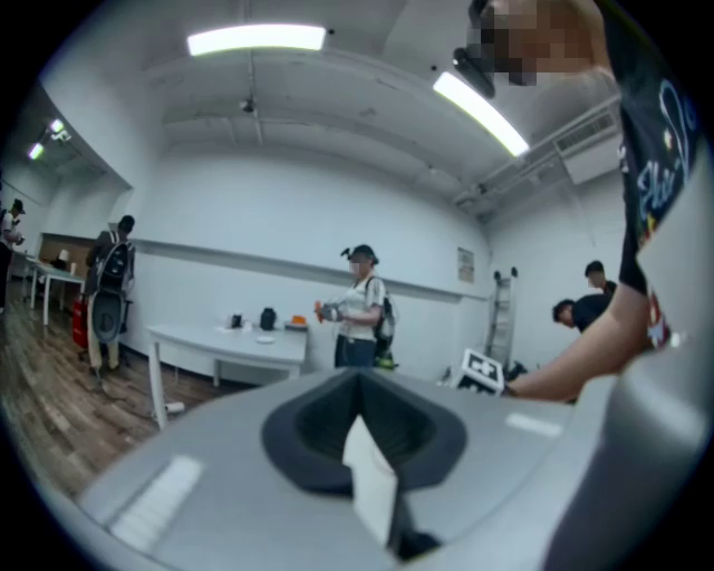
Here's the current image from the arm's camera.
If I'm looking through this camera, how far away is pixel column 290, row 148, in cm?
183.7 cm
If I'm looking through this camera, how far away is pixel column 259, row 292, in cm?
170.5 cm
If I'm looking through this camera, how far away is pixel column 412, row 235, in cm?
226.3 cm
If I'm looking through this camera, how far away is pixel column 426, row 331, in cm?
227.0 cm
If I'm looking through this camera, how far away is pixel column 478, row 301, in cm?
264.6 cm
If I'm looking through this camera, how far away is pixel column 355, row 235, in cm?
200.0 cm
